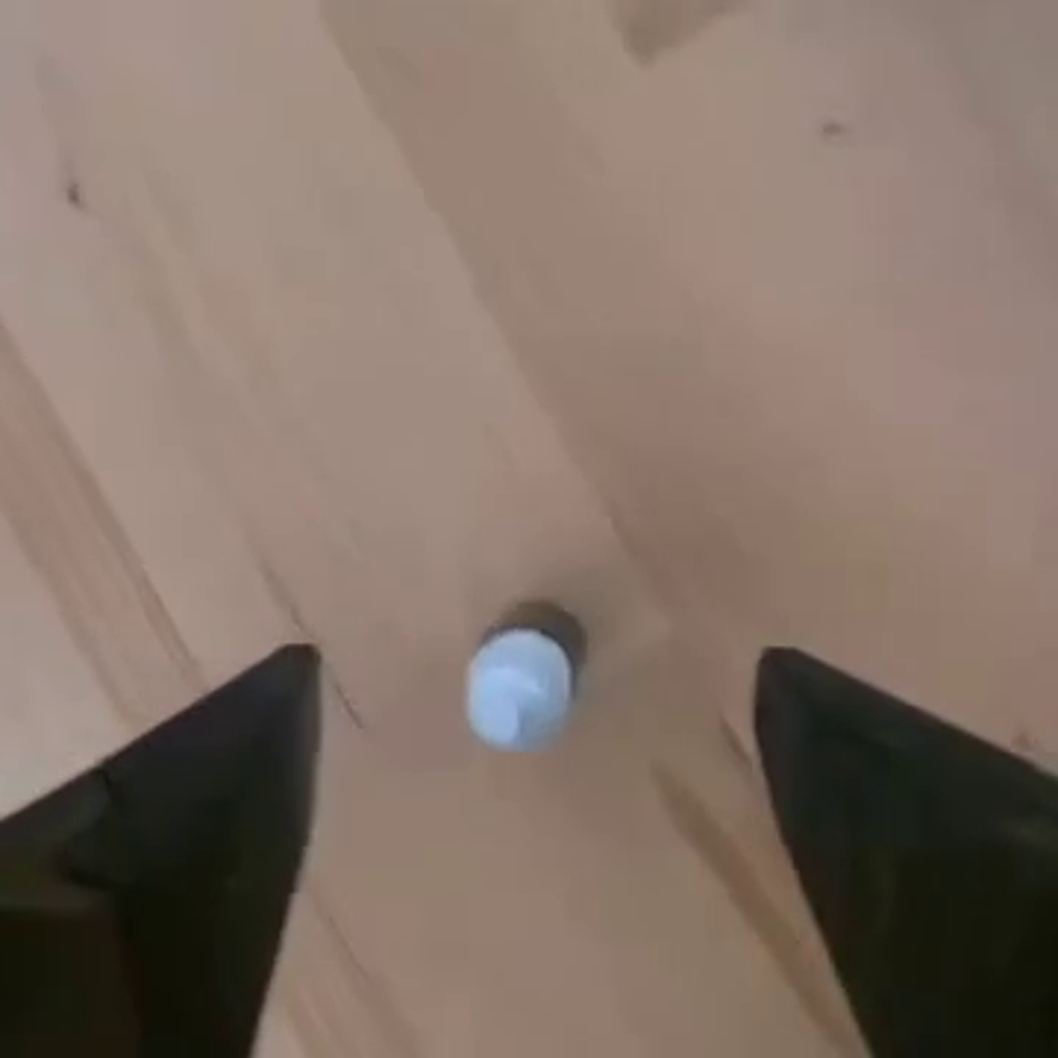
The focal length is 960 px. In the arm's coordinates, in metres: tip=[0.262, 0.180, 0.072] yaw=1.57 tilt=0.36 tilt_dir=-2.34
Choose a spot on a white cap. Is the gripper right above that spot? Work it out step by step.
White cap: pixel (518, 686)
Spot straight below the gripper: (630, 570)
Gap right in the picture: about -0.014 m
Gap up in the picture: about -0.013 m
Picture right, in the arm's axes = (cos(yaw), sin(yaw)) = (cos(1.57), sin(1.57)) = (0.001, 1.000)
Picture up, in the arm's axes = (-sin(yaw), cos(yaw)) = (-1.000, 0.001)
Move = gap right * picture right + gap up * picture up = -0.014 * (0.001, 1.000) + (-0.013) * (-1.000, 0.001) = (0.013, -0.014) m
New position = tip + move = (0.262, 0.180) + (0.013, -0.014) = (0.275, 0.166) m
Distance to move = sqrt(0.013^2 + (-0.014)^2) = 0.019 m
Lined up (within 0.02 m)? 0.019 < 0.02, so yes
